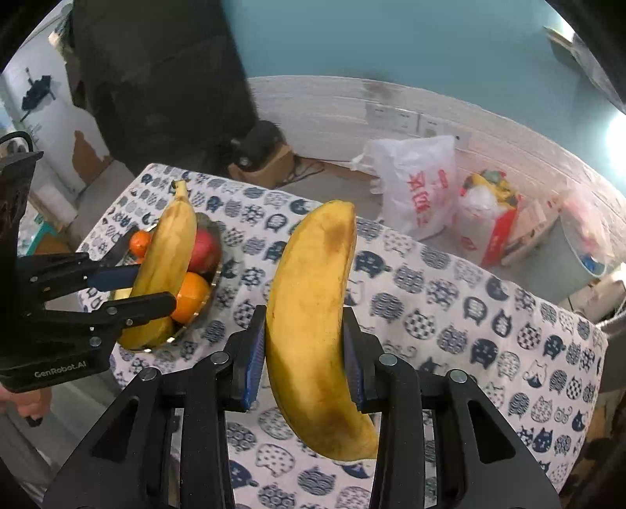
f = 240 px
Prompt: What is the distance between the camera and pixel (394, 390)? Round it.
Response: about 6 cm

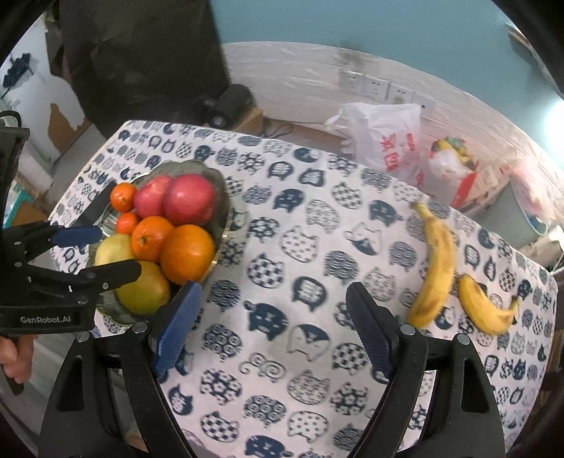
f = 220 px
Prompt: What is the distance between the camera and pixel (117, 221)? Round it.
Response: about 27 cm

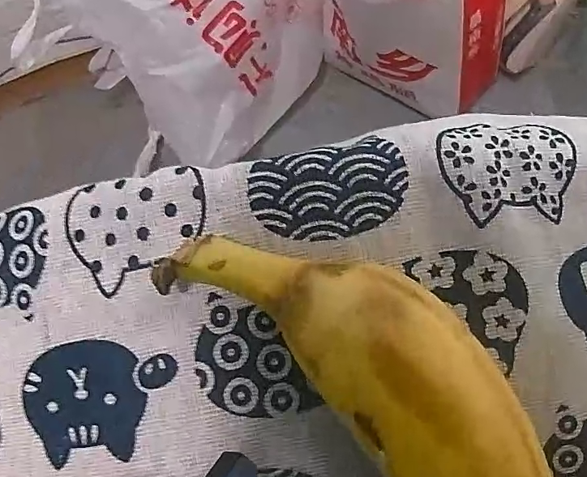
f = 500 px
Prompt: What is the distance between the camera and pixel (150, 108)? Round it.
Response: about 53 cm

